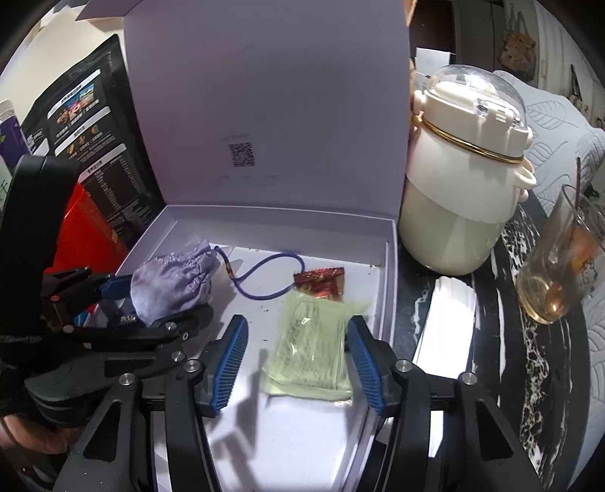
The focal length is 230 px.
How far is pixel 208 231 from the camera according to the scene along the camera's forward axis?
8.92 inches

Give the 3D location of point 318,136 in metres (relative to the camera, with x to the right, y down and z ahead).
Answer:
(0.013, -0.075, 0.130)

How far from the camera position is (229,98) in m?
0.125

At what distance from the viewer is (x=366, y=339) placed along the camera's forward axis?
0.096 metres

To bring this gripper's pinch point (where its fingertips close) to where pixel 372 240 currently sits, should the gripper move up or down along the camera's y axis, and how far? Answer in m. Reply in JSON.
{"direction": "up", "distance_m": 0.050}

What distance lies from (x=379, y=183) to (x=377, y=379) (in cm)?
11.7

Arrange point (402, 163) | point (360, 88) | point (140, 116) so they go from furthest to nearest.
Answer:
1. point (140, 116)
2. point (402, 163)
3. point (360, 88)

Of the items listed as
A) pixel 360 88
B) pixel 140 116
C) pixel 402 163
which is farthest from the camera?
pixel 140 116

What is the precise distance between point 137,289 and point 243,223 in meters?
0.108

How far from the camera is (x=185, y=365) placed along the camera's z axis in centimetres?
7.4

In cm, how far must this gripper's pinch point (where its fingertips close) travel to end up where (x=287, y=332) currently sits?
2.9

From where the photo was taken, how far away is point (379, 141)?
12.1 centimetres

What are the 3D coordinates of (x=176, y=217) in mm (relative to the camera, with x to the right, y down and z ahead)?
(-130, -44, 223)

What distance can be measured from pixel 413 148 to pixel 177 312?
19.7 centimetres

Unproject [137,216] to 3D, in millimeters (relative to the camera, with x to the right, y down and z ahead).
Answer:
(-194, -50, 229)

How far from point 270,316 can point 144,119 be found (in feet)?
0.690

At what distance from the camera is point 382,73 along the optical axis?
0.091 metres

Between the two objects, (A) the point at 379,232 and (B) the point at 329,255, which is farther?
(B) the point at 329,255

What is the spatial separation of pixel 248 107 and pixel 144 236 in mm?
156

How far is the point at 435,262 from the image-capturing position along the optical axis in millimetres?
166

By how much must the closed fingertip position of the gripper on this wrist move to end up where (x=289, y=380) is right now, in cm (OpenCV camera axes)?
(-0.7, 4.2, 0.6)

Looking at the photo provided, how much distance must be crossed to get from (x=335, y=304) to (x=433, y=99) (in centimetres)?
15.5

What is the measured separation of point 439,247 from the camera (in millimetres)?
154

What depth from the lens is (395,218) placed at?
15.4cm

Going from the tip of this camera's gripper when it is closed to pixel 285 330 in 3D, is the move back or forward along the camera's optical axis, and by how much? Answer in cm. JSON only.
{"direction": "forward", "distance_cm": 2.6}

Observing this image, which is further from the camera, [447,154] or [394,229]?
[394,229]

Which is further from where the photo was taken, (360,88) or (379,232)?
(379,232)
